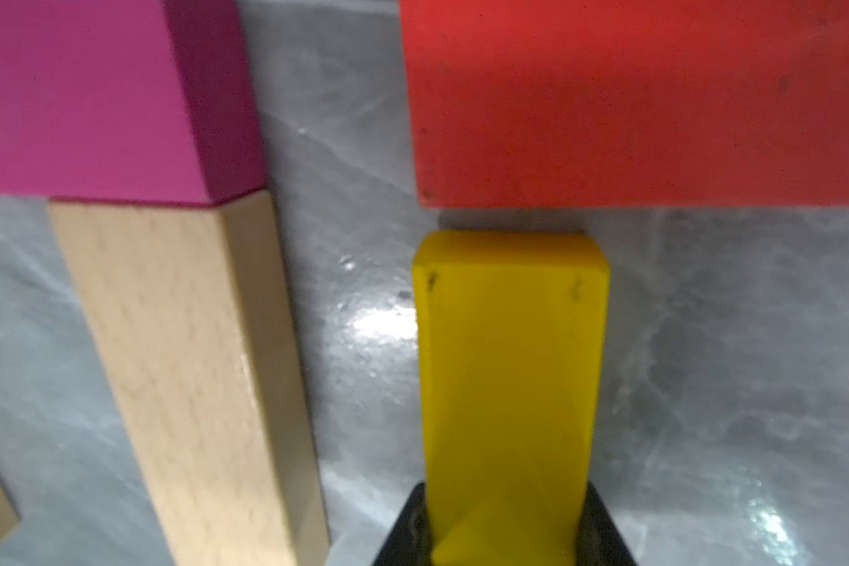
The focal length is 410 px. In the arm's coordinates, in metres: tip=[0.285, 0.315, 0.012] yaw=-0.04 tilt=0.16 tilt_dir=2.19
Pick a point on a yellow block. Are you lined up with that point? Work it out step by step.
Yellow block: at (511, 389)
Spot straight below the gripper: (489, 506)
Error right in the picture ≈ 0.005 m
Error up in the picture ≈ 0.039 m
Picture right, in the arm's axes = (cos(yaw), sin(yaw)) = (cos(-0.04), sin(-0.04)) = (0.999, -0.040)
Picture up, in the arm's axes = (-sin(yaw), cos(yaw)) = (0.040, 0.999)
Move = error right × picture right + error up × picture up = 0.005 × (0.999, -0.040) + 0.039 × (0.040, 0.999) = (0.007, 0.039) m
Target = tip + move = (0.285, 0.315) + (0.007, 0.039) = (0.292, 0.354) m
Distance to move = √(0.007² + 0.039²) = 0.040 m
Lined up (within 0.02 m)? 0.040 ≥ 0.02, so no
